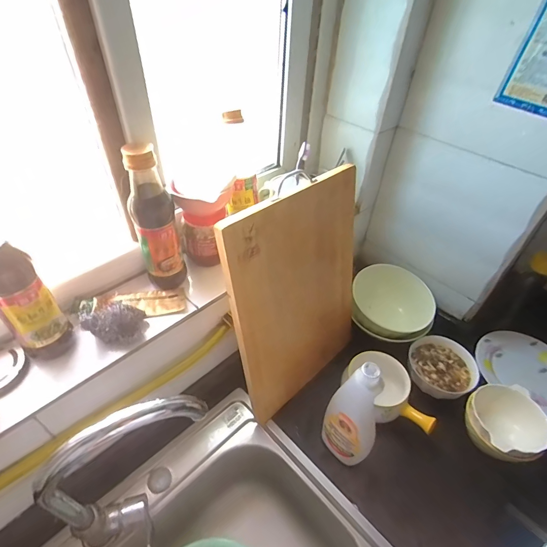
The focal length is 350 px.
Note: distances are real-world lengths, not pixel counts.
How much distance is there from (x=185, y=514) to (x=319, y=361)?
1.547 ft

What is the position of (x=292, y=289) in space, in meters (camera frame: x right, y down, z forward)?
(0.033, 0.028, 0.612)

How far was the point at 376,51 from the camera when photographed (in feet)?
2.10

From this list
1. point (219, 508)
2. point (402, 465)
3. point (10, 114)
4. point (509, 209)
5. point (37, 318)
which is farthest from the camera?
point (219, 508)

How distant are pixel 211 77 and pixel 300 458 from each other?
77.0 cm

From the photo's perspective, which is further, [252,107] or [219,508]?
[219,508]

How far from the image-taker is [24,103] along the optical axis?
1.705ft

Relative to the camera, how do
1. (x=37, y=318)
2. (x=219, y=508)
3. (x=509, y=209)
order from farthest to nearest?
(x=219, y=508) → (x=509, y=209) → (x=37, y=318)

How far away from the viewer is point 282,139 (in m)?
0.74

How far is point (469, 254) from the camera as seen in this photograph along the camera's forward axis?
78.3cm

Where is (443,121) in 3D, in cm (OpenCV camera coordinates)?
(37.3, -33.3, 75.7)

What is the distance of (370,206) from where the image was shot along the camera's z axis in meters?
0.85

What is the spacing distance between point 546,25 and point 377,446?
0.78 m

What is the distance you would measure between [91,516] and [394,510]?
48.6 cm

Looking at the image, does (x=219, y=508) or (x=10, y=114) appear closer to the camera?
(x=10, y=114)

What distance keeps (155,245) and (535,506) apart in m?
0.82

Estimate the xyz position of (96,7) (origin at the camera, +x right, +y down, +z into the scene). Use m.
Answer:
(-0.191, -0.287, 0.373)

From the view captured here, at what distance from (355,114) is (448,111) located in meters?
0.21

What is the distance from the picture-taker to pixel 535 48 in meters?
0.51

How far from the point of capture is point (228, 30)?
2.140 feet

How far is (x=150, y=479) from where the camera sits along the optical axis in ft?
2.01

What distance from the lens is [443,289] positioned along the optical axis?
856mm

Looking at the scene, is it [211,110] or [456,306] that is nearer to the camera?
[211,110]
